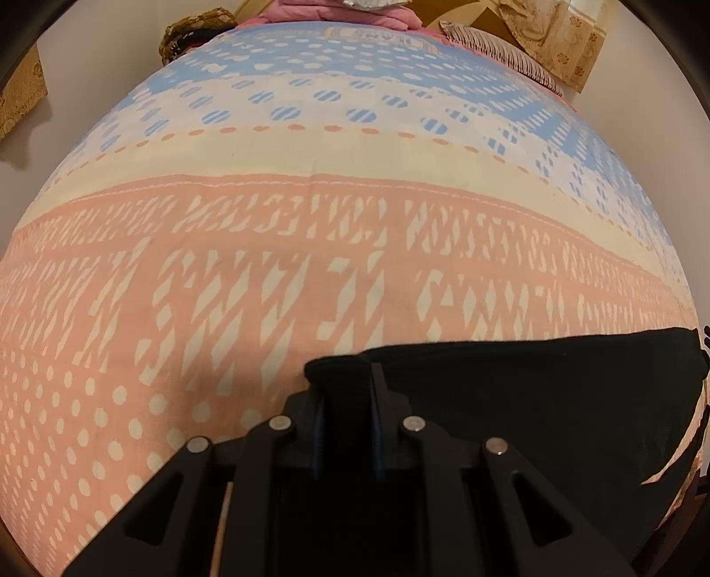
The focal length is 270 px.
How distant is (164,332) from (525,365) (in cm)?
18.8

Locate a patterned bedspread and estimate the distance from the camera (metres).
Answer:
(310, 248), 0.139 metres

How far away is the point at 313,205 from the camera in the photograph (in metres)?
0.152

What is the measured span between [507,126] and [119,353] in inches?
18.14

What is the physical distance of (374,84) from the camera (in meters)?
0.250

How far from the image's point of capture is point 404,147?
18.9 centimetres

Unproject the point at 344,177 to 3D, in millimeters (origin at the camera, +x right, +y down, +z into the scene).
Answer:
(-2, -82, 165)

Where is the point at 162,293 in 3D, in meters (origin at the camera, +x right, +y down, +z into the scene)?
(-0.097, -0.005, 0.119)

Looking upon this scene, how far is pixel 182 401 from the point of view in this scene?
0.324ft

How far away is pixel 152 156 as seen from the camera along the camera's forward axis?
16.5 centimetres

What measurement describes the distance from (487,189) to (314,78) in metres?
0.243

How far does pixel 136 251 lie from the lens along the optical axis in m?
0.127

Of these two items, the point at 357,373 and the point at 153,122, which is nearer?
the point at 357,373

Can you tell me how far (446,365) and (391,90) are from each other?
308 mm

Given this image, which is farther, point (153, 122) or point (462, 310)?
point (153, 122)

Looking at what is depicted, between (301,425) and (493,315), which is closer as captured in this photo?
(301,425)

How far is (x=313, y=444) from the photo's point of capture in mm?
71

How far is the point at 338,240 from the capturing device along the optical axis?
0.143m
